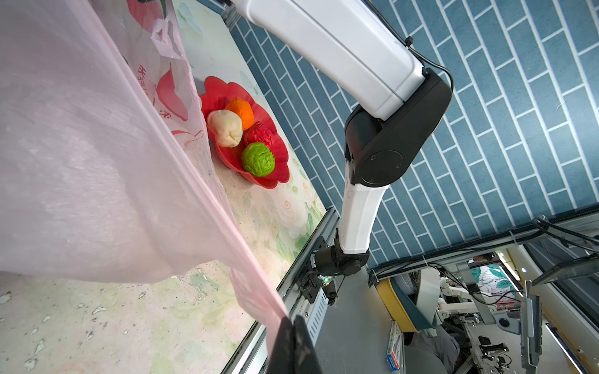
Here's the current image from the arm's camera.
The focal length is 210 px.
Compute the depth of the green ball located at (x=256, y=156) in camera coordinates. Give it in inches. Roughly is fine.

Roughly 17 in

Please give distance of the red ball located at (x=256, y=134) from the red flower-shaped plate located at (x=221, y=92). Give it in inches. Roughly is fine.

Roughly 4 in

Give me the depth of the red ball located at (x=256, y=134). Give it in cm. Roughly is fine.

Roughly 49 cm

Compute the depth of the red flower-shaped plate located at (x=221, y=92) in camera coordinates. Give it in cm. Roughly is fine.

Roughly 47 cm

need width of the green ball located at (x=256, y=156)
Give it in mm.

Roughly 69 mm

